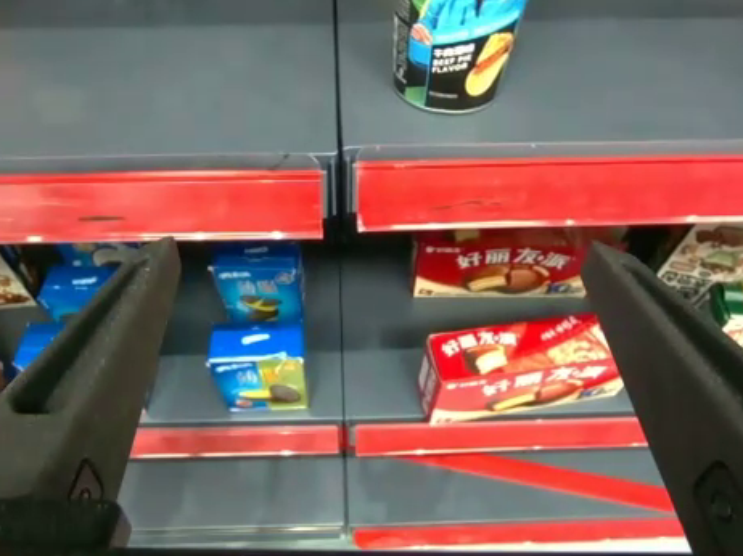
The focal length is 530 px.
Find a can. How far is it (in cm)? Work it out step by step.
Pixel: (457, 18)
Edges: (394, 48), (512, 48)
Span in pixels = 512 - 394 = 118 px
Real span ≈ 6.5 cm
Depth = focal length × real span / span in pixels = 530 × 6.5 / 118 = 29.2 cm
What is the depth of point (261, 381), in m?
0.592
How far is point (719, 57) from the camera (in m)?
0.350
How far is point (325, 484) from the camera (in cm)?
99.4
